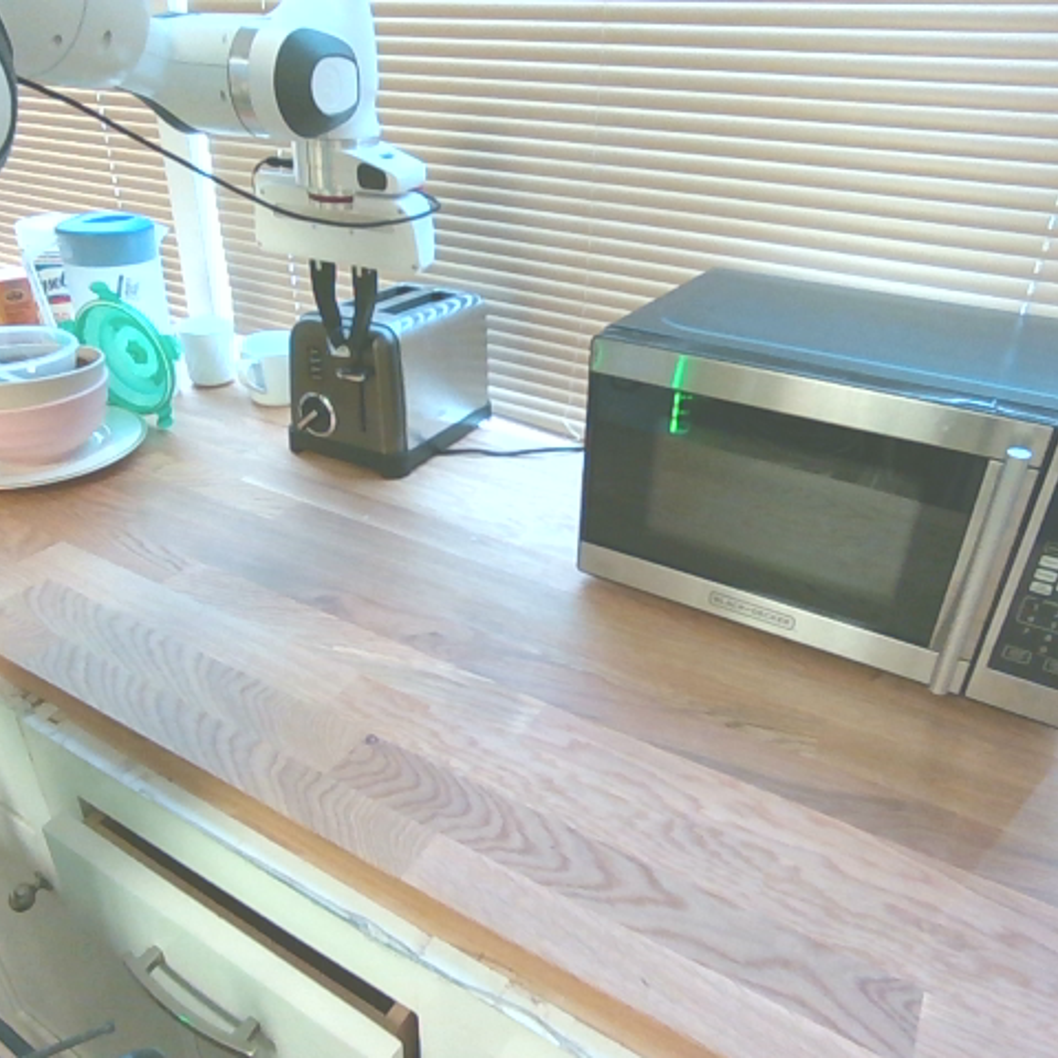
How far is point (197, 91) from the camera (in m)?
0.737
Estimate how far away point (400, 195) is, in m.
0.831
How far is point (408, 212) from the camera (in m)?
0.833
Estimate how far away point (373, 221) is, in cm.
86.3
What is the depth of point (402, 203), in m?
0.831
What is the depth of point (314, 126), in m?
0.743
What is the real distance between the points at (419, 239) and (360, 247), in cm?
7.1
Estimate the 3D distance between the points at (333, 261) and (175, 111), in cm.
21.0
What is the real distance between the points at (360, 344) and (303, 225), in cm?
13.3
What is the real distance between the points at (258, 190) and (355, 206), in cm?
11.6
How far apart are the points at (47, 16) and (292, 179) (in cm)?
39.0
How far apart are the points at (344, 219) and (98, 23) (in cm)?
36.9
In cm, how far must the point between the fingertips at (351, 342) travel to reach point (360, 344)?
2.2
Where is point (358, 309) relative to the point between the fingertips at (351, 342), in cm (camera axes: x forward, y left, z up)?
-3.8, -1.3, 2.7
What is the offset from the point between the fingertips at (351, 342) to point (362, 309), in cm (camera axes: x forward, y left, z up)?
-4.0, -1.8, 2.6
